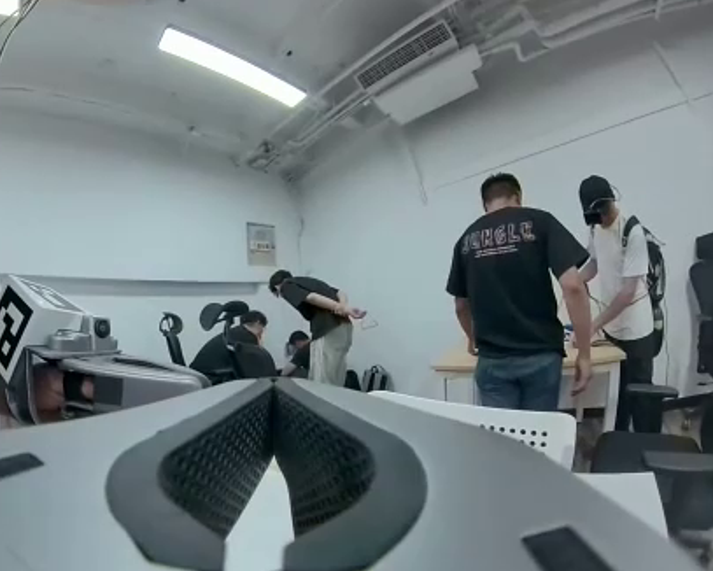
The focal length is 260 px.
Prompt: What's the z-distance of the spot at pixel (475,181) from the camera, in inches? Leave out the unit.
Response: 98.9

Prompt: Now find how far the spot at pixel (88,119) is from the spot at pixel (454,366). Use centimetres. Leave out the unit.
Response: 387.4

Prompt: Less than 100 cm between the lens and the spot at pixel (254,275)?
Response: nope

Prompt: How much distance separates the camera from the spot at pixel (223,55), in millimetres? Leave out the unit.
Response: 1239

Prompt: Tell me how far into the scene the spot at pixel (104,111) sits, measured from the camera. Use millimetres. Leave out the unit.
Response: 1477

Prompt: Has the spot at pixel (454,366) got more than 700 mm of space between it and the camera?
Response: yep

